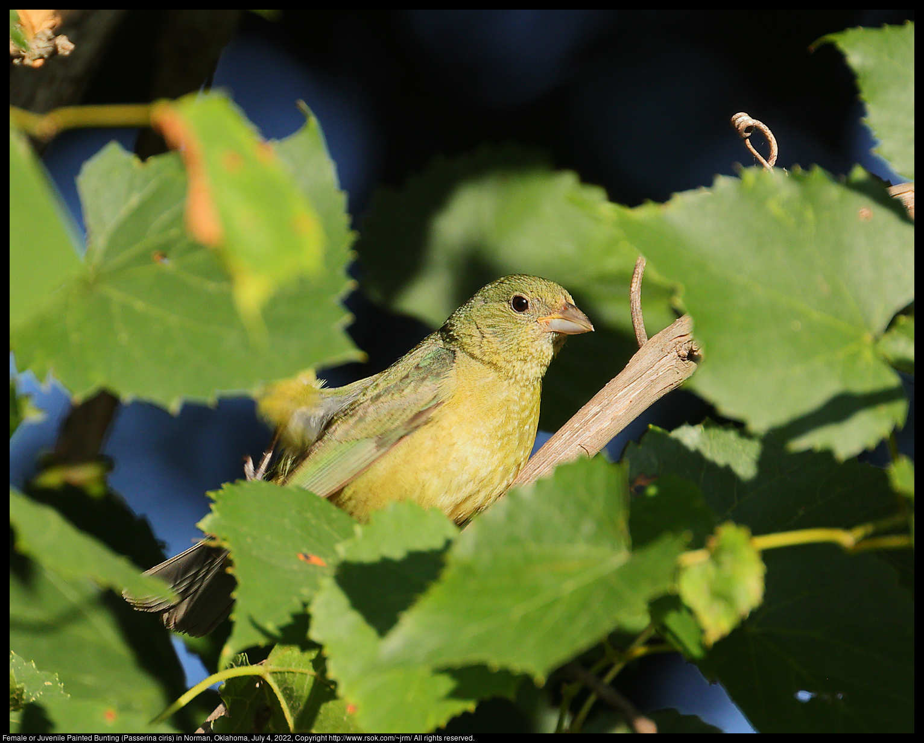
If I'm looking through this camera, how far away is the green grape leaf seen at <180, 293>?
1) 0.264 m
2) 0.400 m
1
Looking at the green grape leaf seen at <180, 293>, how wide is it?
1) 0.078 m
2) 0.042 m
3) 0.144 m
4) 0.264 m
1
